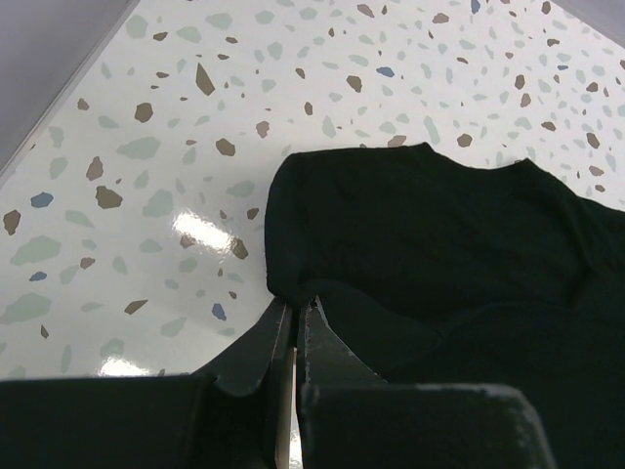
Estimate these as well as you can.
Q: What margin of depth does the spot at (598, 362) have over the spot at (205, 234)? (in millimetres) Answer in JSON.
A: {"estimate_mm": 63}
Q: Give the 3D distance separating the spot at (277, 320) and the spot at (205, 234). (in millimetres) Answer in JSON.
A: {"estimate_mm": 233}
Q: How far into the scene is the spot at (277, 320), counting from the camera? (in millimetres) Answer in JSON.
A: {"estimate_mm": 109}
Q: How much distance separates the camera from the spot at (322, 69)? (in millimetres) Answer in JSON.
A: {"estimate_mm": 377}
